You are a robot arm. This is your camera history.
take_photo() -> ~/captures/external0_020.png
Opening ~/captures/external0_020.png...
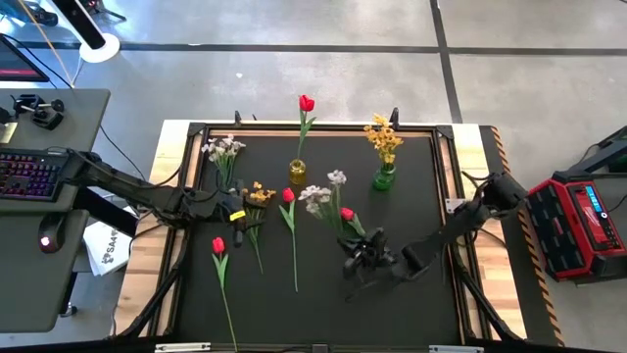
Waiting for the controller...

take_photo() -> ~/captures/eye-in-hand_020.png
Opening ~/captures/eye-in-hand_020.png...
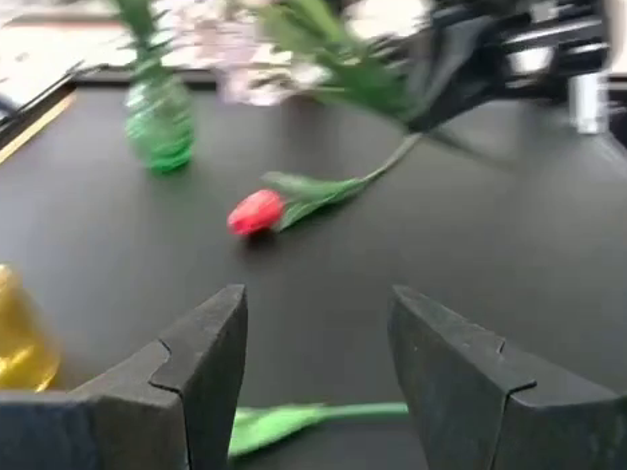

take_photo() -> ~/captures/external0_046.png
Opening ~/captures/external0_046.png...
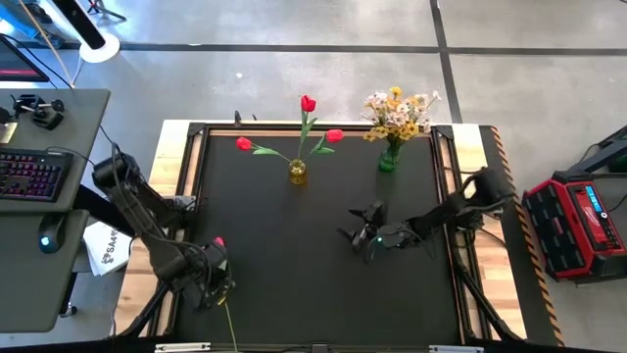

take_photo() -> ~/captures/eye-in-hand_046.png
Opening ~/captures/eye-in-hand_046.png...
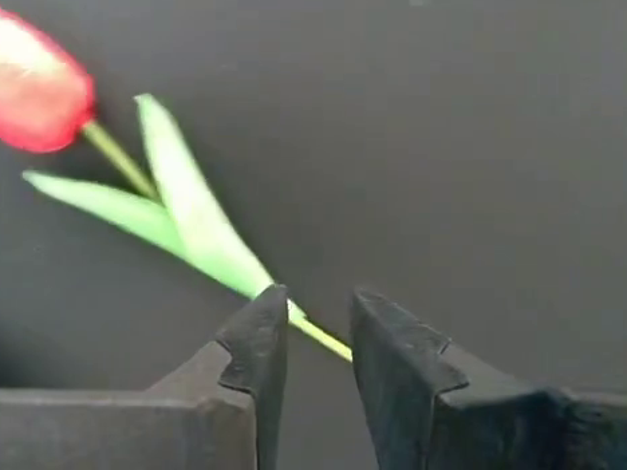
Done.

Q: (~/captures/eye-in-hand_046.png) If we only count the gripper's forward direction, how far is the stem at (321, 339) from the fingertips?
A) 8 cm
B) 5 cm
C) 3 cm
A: A)
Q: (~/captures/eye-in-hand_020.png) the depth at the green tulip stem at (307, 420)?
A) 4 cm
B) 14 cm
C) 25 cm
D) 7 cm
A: C)
